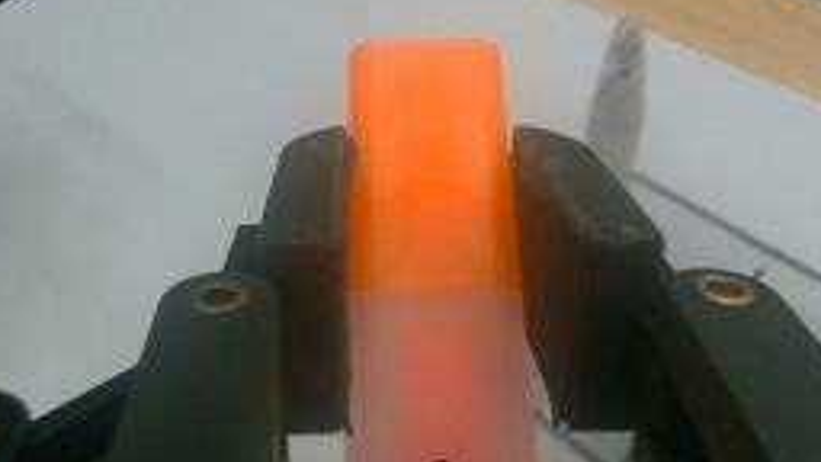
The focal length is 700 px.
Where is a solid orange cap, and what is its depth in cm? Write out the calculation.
Position in the image: (431, 194)
Edges: (357, 166), (508, 162)
Size in pixels = √((508 - 357)² + (166 - 162)²) = 151 px
Actual size ≈ 1.9 cm
Depth = focal length · actual size / size in pixels = 700 · 1.9 / 151 = 8.8 cm
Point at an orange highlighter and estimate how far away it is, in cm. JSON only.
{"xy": [440, 457], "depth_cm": 7.4}
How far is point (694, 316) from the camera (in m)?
0.07
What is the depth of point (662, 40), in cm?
33.5
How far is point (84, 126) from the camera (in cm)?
32.5
